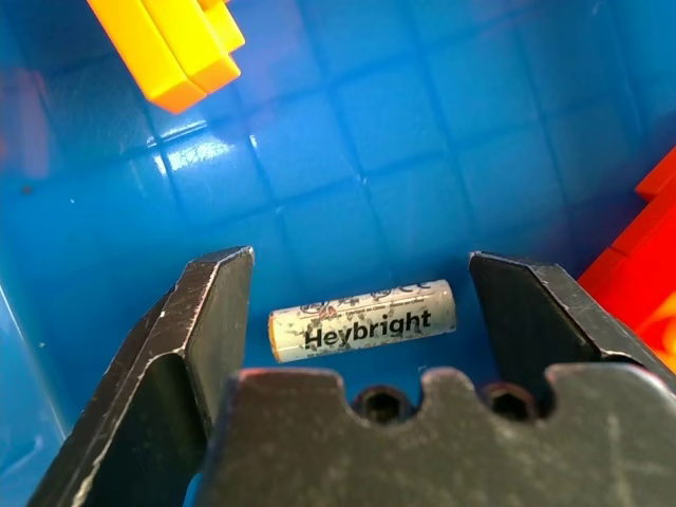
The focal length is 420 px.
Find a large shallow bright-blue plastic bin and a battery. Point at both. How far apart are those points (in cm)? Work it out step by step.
Large shallow bright-blue plastic bin: at (391, 137), depth ≈ 10.6 cm
Battery: at (409, 312), depth ≈ 10.2 cm
Gap across the image ≈ 4.4 cm
Depth gap = 10.6 - 10.2 = 0.4 cm
Straight-line distance = √(gap across the image² + depth gap²) = √(4.4² + 0.4²) = 4.4 cm
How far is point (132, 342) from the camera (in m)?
0.064
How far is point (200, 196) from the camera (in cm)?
10.7
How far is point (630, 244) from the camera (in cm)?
9.5
